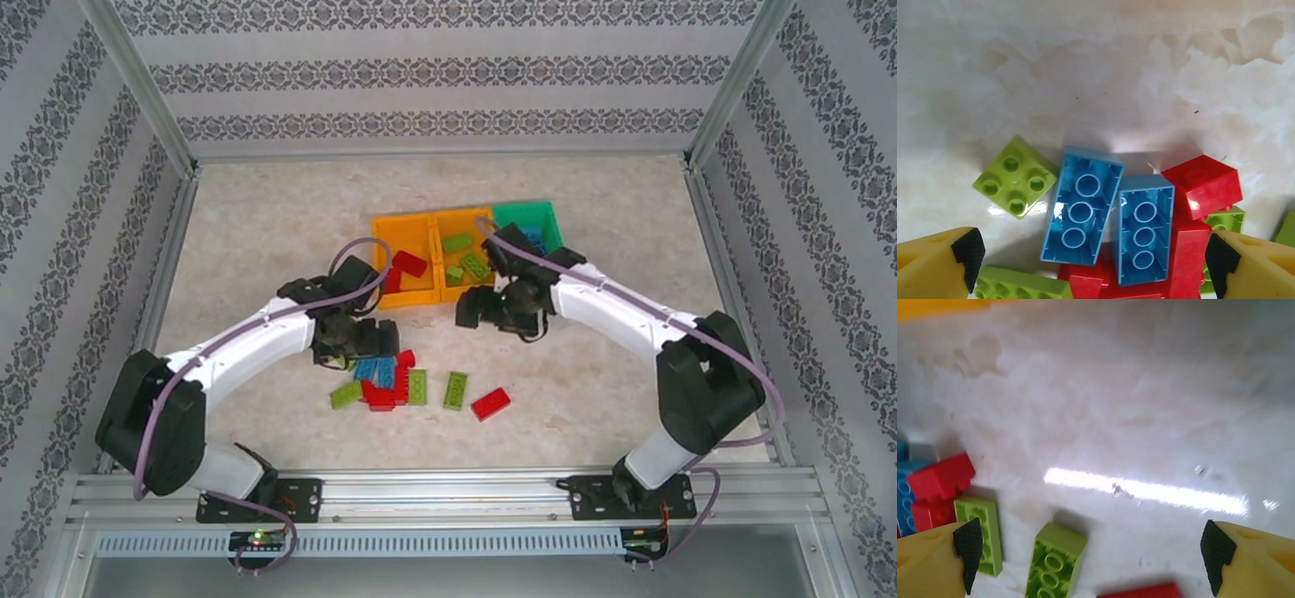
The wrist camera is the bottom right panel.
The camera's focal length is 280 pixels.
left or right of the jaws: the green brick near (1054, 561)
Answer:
left
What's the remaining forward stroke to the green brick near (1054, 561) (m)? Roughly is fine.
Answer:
0.06
